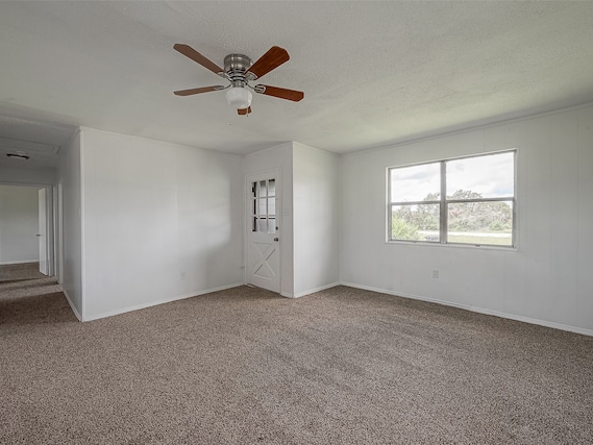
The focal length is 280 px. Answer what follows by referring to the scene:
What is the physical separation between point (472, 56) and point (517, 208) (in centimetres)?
232

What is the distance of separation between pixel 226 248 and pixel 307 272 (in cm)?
161

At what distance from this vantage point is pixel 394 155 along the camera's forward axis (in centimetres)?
461

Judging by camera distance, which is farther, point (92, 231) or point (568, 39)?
point (92, 231)

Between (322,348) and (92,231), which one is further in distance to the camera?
(92,231)

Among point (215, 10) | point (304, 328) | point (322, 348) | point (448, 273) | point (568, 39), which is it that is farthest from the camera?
point (448, 273)

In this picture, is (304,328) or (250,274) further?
(250,274)

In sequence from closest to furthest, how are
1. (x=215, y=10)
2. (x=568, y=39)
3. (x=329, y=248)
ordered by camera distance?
(x=215, y=10) → (x=568, y=39) → (x=329, y=248)

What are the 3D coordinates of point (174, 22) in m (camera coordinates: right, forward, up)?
(-0.74, 1.70, 1.22)

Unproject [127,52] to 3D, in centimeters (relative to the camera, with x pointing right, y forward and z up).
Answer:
(-121, 199, 122)

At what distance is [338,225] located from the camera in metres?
5.37

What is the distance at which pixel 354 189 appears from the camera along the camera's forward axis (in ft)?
16.9

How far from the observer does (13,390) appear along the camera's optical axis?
213 centimetres

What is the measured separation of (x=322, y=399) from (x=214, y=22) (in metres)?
2.62

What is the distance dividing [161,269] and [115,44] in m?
3.22

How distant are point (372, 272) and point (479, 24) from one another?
12.5 feet

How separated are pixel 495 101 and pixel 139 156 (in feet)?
15.0

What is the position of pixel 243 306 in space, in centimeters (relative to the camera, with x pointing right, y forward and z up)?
(-78, 408, -124)

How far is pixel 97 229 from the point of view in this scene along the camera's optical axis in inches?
146

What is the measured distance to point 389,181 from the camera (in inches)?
189

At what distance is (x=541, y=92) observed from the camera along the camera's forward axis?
9.00 ft

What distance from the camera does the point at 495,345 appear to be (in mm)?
2837

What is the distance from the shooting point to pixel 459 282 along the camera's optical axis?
4.00m
